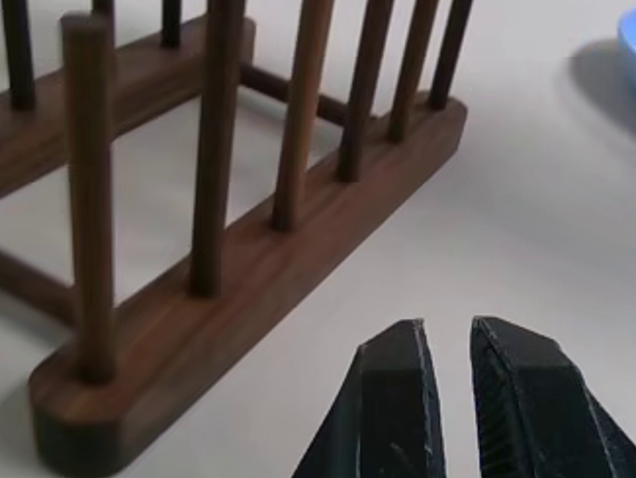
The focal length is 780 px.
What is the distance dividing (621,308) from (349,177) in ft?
0.327

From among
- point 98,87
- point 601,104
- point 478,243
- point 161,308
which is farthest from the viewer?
point 601,104

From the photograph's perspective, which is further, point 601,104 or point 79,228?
point 601,104

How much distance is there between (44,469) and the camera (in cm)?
17.0

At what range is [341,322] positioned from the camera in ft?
0.734

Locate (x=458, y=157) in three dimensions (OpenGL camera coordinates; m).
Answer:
(0.058, 0.033, -0.317)

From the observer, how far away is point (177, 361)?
0.182 metres

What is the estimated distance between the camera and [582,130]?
0.359 m

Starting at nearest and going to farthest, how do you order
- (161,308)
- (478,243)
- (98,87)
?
(98,87) → (161,308) → (478,243)

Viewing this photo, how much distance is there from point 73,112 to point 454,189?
7.20 inches

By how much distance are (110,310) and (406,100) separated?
0.472 feet

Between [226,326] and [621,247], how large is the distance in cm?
16.1

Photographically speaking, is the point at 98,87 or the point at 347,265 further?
the point at 347,265

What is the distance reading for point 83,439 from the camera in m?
0.162

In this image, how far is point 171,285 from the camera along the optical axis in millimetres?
199

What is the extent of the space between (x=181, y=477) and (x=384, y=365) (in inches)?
4.11

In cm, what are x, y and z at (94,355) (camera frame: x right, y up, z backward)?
(-4.7, -2.5, -16.6)

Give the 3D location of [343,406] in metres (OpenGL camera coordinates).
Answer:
(0.003, -0.017, -0.079)

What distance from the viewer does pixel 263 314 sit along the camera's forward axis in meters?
0.210

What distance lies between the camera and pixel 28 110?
10.31 inches

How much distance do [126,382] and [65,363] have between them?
14 millimetres

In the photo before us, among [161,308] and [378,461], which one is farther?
[161,308]

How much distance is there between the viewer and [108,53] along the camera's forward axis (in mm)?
137
